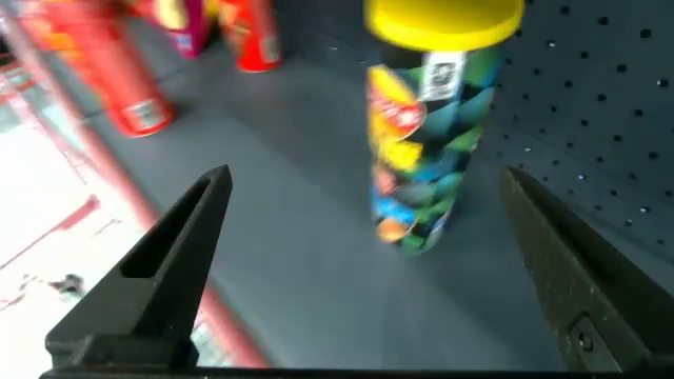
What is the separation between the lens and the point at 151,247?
0.09 m

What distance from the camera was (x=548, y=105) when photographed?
0.30 meters

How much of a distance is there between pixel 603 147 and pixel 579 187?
0.150 ft

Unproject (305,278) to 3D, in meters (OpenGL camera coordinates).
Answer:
(-0.029, -0.078, -0.307)

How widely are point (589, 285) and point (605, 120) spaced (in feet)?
0.85

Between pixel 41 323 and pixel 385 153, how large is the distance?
5.058 feet

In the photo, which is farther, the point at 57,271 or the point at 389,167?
the point at 57,271

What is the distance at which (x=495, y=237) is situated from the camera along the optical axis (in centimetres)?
31.9

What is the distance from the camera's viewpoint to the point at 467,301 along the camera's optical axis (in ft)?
0.94

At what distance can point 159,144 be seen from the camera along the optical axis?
1.382ft

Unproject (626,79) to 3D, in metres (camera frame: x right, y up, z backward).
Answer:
(0.204, 0.079, -0.247)

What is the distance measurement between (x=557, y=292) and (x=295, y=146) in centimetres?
34.5

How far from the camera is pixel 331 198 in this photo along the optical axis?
360 millimetres

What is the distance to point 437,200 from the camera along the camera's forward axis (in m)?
0.25

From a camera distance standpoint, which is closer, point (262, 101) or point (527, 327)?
point (527, 327)

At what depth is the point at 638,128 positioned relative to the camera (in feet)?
0.85

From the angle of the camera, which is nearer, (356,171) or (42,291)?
(356,171)

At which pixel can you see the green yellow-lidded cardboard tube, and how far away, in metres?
(427,137), 0.196 metres
